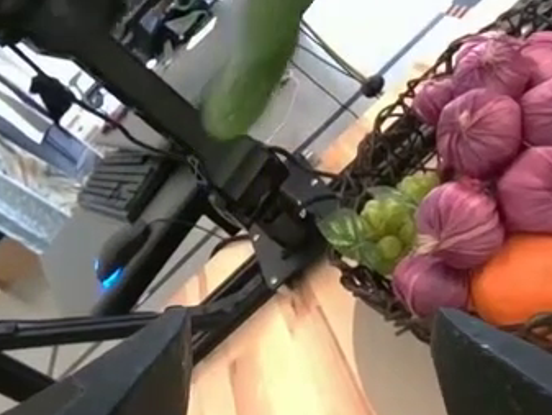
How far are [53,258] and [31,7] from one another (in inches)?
34.23

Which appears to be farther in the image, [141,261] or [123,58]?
[141,261]

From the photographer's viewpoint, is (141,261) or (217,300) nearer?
(217,300)

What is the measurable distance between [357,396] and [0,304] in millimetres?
5352

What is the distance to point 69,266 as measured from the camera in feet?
3.494

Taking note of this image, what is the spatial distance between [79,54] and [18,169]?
15.638ft

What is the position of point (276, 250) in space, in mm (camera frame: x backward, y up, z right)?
(-652, -53, 0)

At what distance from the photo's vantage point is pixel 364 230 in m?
0.393

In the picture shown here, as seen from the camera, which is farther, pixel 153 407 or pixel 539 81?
pixel 539 81

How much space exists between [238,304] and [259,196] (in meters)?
0.143

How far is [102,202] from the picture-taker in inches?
44.18

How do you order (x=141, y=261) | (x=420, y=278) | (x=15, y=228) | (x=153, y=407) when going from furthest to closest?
(x=15, y=228) → (x=141, y=261) → (x=420, y=278) → (x=153, y=407)

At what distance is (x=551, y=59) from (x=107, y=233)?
855 millimetres

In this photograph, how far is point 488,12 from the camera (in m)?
0.709

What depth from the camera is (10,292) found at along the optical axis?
502.8 cm

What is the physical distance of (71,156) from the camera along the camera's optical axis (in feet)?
17.423

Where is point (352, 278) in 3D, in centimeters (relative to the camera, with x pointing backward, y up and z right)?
(-39.4, -5.3, 5.7)

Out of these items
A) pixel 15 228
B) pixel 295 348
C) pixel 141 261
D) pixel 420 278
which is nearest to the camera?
pixel 420 278

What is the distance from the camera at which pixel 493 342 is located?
0.086 metres

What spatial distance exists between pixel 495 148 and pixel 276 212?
331 millimetres

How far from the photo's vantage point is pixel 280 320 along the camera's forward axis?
0.602 m

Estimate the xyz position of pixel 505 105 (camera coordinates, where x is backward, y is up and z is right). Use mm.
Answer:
(-314, 59, 134)

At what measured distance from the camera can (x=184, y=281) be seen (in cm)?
81.8
